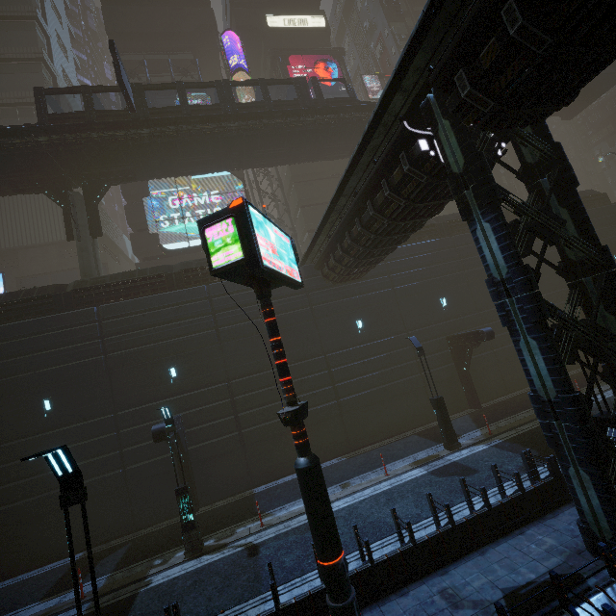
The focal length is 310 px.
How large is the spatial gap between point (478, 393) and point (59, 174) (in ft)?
109

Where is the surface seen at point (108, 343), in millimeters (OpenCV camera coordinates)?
(-10993, 1934, 16953)

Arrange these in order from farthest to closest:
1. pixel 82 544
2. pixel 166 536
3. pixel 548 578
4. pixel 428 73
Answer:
pixel 82 544, pixel 166 536, pixel 428 73, pixel 548 578

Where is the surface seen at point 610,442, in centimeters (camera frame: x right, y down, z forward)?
(651, 289, 663)

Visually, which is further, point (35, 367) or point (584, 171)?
point (584, 171)

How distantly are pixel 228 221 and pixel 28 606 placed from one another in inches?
641

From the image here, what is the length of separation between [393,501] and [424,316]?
42.4ft

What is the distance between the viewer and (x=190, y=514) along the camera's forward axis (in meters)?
12.2

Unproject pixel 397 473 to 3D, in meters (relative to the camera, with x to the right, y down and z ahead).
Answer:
(4.01, 7.44, 13.88)

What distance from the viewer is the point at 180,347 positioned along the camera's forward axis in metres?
17.6

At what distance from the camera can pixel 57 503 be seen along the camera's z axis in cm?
1500

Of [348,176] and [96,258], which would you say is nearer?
[348,176]

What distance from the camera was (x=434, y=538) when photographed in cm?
798

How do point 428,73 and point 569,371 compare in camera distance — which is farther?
point 569,371

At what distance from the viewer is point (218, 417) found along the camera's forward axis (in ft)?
56.7

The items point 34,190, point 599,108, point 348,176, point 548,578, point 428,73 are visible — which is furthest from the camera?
point 599,108

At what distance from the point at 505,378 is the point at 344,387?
12.0 meters

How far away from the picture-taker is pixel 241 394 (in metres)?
18.0

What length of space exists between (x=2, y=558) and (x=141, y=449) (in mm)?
7189

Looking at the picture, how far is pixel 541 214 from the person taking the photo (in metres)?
7.66

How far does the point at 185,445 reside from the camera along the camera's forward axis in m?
16.2

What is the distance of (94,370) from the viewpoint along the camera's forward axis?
54.3ft

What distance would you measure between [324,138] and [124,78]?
47.2ft
